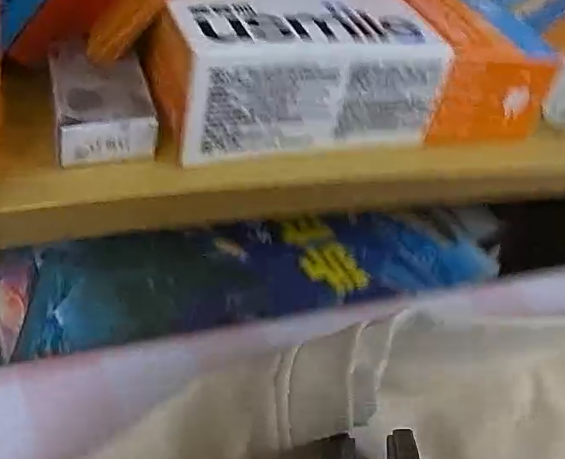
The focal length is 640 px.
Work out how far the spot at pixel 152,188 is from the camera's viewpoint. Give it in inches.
7.5 in
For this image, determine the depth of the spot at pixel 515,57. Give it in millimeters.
224 mm
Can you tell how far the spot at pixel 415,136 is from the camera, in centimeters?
22.7 cm
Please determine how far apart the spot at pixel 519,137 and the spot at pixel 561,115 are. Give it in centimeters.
2.7 cm
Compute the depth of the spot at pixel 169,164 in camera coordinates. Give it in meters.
0.196 m
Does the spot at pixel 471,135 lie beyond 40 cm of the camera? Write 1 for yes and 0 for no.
0
